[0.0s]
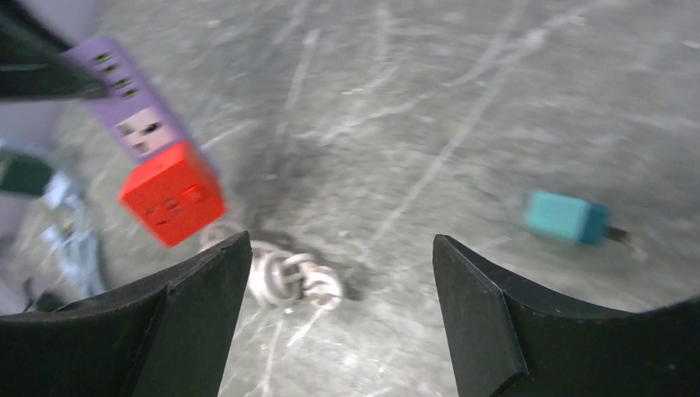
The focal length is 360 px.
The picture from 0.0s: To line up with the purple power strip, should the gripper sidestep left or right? left
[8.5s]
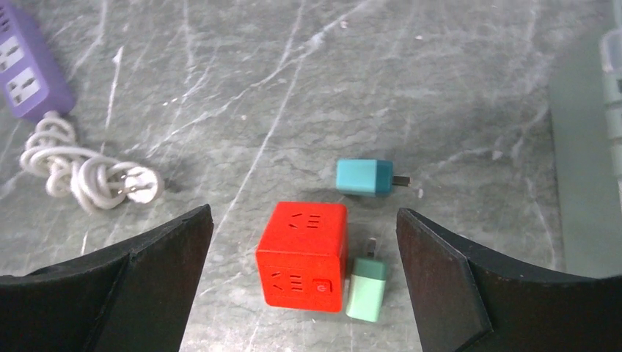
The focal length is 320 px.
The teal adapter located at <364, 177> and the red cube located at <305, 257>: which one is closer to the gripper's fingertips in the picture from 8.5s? the red cube
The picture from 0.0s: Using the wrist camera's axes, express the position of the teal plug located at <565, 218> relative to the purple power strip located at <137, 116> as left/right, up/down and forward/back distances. right: 12.6 inches / down: 3.3 inches / back: 3.0 inches
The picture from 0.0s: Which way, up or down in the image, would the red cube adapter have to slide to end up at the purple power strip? up
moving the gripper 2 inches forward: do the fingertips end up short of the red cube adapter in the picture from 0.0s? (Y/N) Y
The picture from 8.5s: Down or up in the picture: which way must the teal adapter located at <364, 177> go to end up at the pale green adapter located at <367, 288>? down
